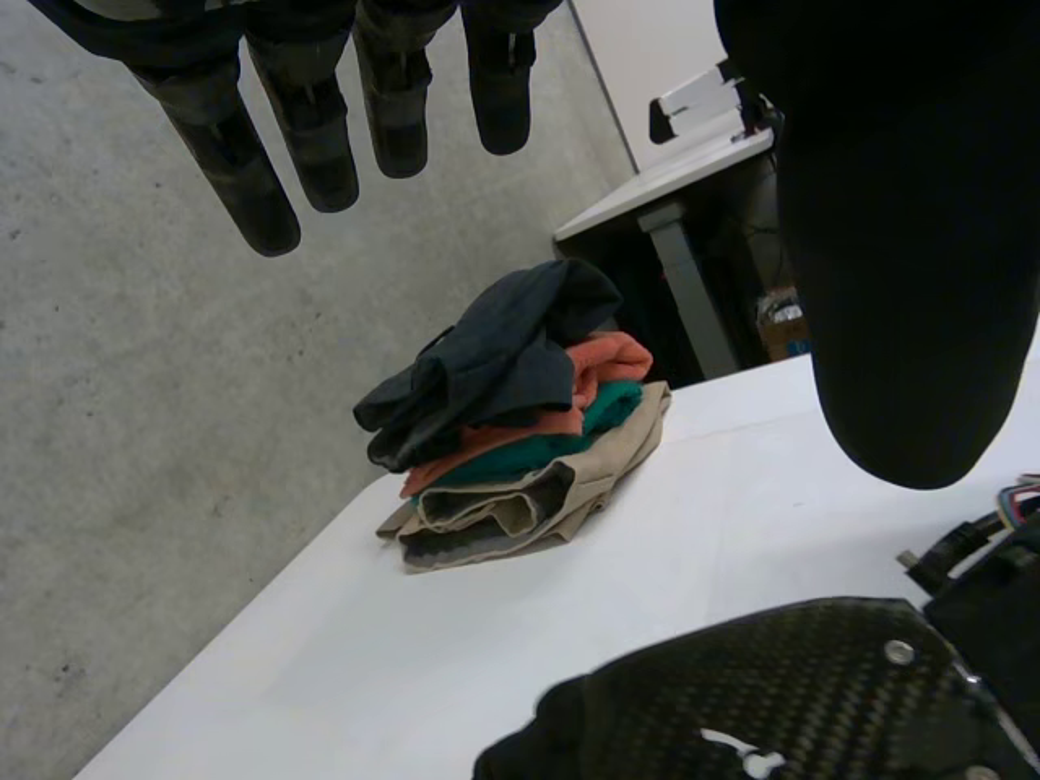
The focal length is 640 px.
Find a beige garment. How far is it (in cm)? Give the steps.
Location: (472, 524)
Edges: (405, 560), (660, 438)
Span in the image = sqrt((660 - 405)**2 + (560 - 438)**2) = 283 px
Real span ~ 26.1 cm
Depth = focal length * real span / span in the image = 640 * 26.1 / 283 = 59.0 cm
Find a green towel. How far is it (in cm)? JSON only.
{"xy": [511, 462], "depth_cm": 53.8}
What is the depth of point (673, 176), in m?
1.642
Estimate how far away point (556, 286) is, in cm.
53.9
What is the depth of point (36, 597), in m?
0.555
